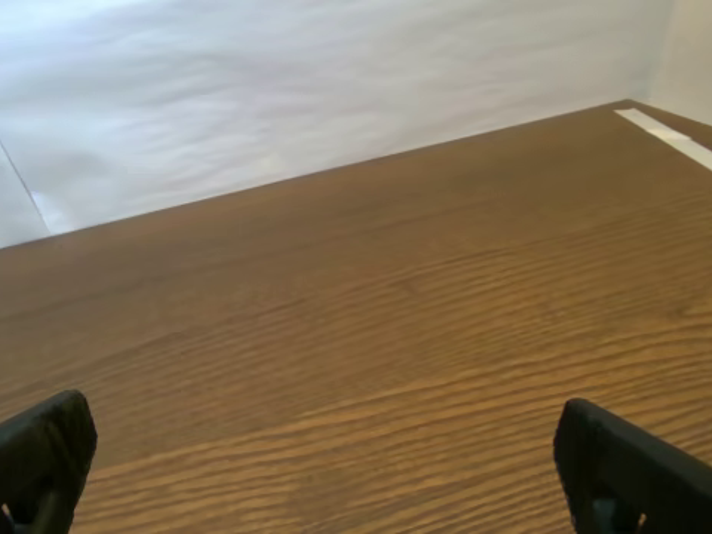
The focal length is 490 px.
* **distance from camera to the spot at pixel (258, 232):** 51cm
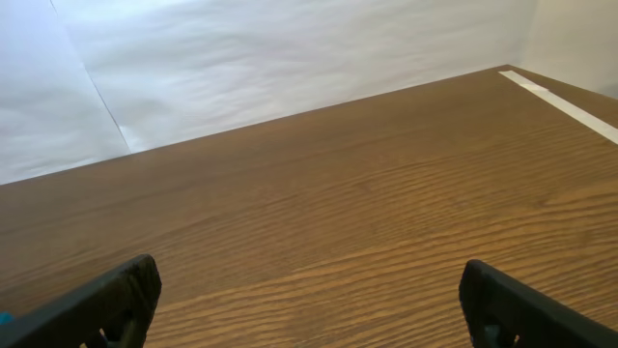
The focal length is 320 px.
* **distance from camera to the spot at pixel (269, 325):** 27cm
